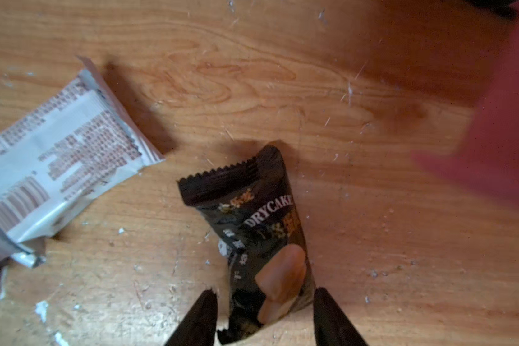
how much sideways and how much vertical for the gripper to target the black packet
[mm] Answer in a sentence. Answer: Move the gripper 14 mm left and 36 mm up.
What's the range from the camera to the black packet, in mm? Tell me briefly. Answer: Roughly 91 mm.
